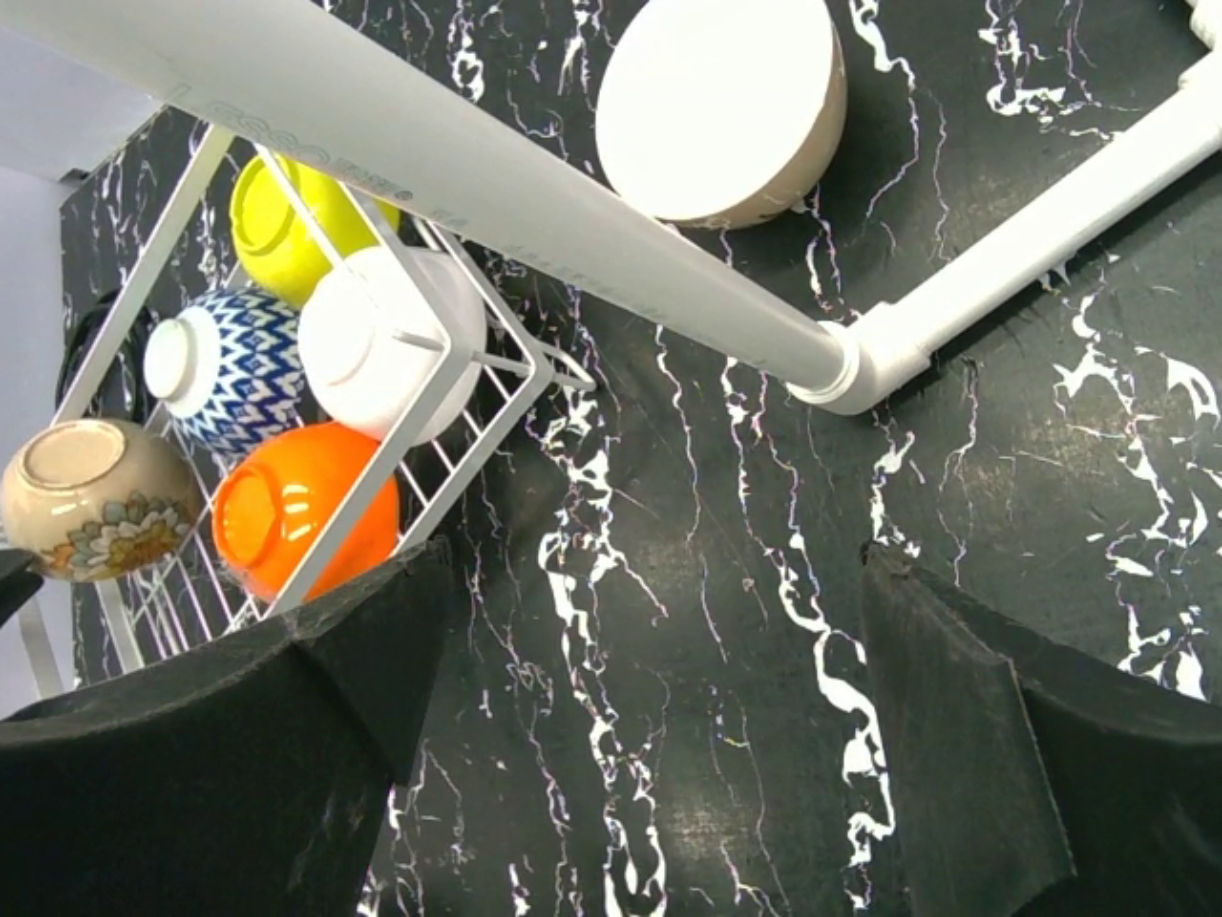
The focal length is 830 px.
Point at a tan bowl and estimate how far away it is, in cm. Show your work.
Pixel: (98, 486)
Edges: (65, 423), (127, 571)
Size in pixels = √((127 - 65)² + (571 - 423)²) = 160 px
Real size ≈ 10.3 cm
Distance from the camera = focal length × real size / size in pixels = 830 × 10.3 / 160 = 53.4 cm
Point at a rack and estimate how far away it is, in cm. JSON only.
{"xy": [176, 602], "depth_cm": 65.4}
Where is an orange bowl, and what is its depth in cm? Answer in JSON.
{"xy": [277, 497], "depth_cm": 42.9}
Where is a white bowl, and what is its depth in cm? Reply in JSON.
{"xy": [722, 104], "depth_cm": 35.5}
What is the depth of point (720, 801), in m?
0.389
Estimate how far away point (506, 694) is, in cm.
46.5
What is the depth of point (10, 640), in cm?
71.8
